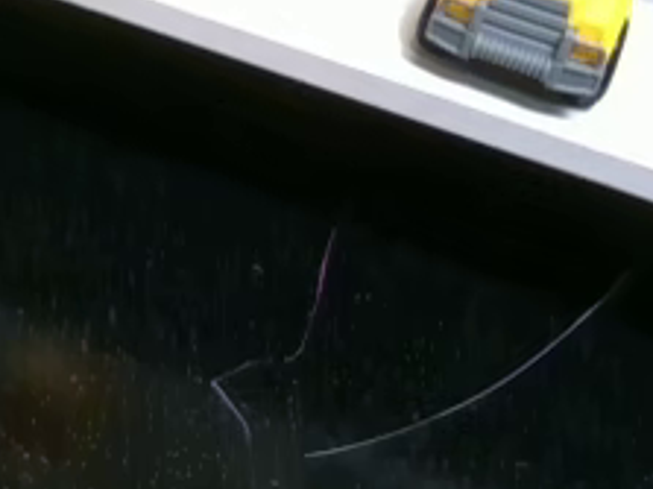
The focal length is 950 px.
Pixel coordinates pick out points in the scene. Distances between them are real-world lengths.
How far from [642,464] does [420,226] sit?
12.8 cm

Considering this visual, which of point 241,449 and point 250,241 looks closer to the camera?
point 241,449

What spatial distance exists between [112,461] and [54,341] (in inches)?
1.98

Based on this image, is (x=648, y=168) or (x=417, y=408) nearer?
(x=648, y=168)

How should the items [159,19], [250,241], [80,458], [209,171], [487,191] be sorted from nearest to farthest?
[80,458]
[159,19]
[250,241]
[209,171]
[487,191]

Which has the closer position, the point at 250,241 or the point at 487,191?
the point at 250,241

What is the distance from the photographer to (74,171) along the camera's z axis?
1.236ft

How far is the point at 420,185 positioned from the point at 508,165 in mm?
57

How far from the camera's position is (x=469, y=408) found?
0.330 meters

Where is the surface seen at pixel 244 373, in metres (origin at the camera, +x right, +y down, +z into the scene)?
(-0.027, 0.042, 0.316)

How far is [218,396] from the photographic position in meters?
0.307

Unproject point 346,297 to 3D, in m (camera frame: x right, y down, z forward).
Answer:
(0.007, 0.019, 0.359)

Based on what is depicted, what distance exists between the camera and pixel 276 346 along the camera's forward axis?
32.9 cm

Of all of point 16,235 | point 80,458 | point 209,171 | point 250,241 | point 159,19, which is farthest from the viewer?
point 209,171

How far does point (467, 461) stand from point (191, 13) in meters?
0.169

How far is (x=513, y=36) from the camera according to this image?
0.288 meters

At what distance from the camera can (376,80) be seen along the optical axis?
0.299 metres

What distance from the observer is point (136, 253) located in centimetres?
34.9

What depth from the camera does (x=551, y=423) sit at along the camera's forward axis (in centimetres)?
33.4

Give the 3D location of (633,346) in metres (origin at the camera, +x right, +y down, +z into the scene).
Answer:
(0.118, 0.039, 0.376)

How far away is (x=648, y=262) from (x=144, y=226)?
21.9 cm

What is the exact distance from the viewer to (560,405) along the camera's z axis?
34.2cm
